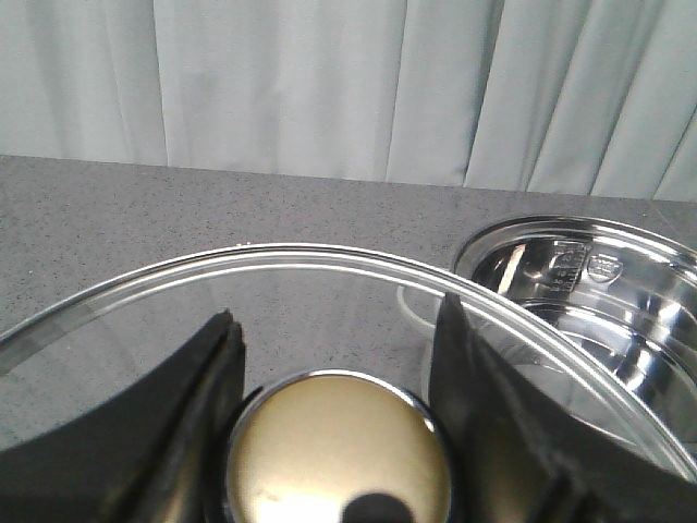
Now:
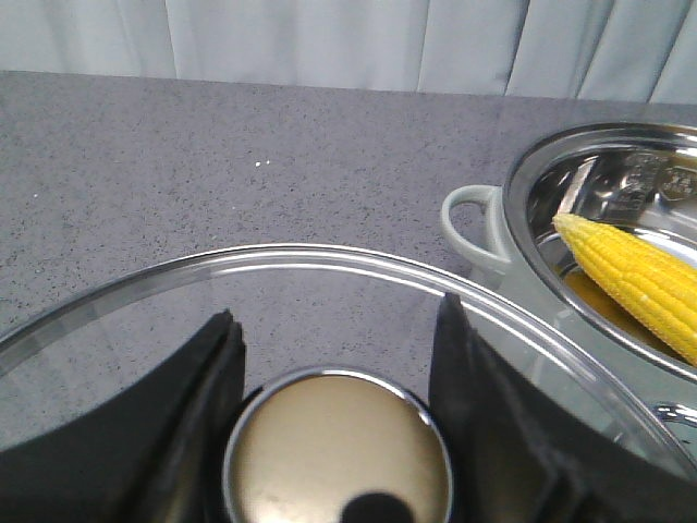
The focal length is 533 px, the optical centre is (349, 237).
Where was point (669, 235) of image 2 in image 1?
[594, 312]
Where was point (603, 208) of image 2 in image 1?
[536, 289]
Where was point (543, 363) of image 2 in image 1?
hidden
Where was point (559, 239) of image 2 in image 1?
hidden
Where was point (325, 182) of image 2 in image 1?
hidden
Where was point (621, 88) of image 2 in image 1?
[564, 183]
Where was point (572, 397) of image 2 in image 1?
hidden
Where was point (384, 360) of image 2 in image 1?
hidden
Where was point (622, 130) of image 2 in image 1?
[551, 223]
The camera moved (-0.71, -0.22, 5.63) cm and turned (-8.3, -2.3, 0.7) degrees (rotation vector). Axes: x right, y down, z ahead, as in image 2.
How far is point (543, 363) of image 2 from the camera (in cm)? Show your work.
In image 1: hidden, so can't triangulate
Estimated depth ≈ 18.3 cm
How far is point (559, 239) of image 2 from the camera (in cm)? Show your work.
In image 1: hidden, so can't triangulate
Estimated depth ≈ 40.7 cm
